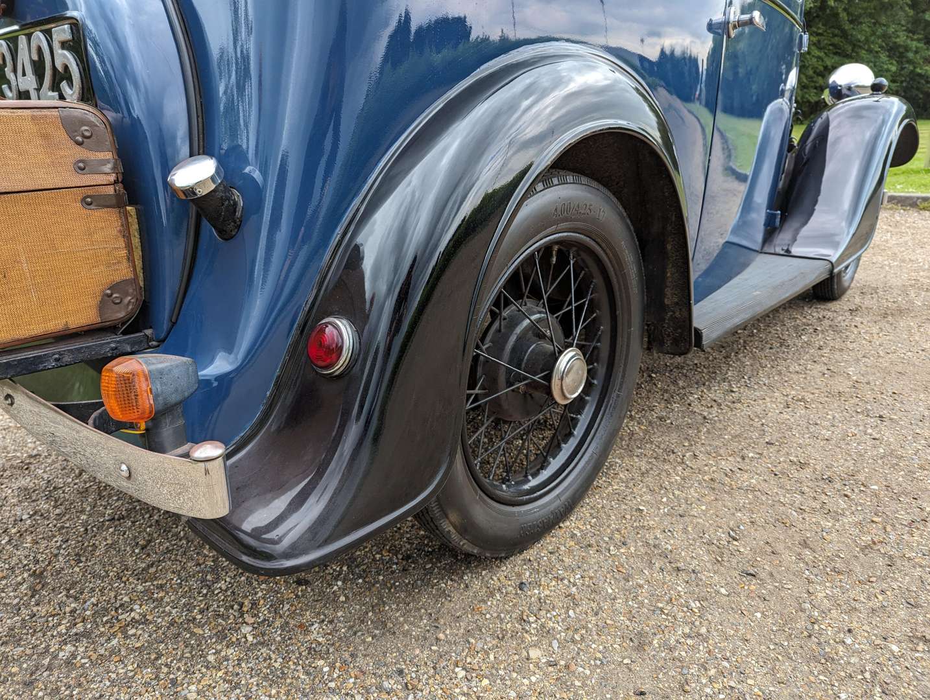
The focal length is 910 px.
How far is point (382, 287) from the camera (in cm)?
114.2
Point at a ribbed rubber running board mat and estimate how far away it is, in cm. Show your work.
Position in the image: (755, 293)
Edges: (694, 328), (826, 260)
Size in pixels = sqrt((826 - 694)^2 + (328 - 260)^2) = 148 px
Real size: about 31.9 cm
Distance from the camera = focal length * real size / size in pixels = 910 * 31.9 / 148 = 196.1 cm
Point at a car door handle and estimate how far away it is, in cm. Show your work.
Position in the image: (735, 23)
Edges: (707, 27), (764, 17)
Size in pixels = sqrt((764 - 707)^2 + (27 - 17)^2) = 58 px
Real size: about 11.4 cm
Distance from the camera = focal length * real size / size in pixels = 910 * 11.4 / 58 = 178.9 cm
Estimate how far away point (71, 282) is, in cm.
112.5
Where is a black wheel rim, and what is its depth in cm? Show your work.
Position in the image: (525, 366)
Edges: (505, 502), (574, 234)
Size in pixels = sqrt((574 - 505)^2 + (502 - 234)^2) = 277 px
Real size: about 46.4 cm
Distance from the camera = focal length * real size / size in pixels = 910 * 46.4 / 277 = 152.4 cm
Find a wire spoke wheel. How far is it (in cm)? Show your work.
Position in the image: (542, 368)
Edges: (492, 555), (595, 181)
Size in pixels = sqrt((595 - 492)^2 + (555 - 181)^2) = 388 px
Real size: about 63.3 cm
Distance from the camera = focal length * real size / size in pixels = 910 * 63.3 / 388 = 148.5 cm
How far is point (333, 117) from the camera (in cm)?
116.3
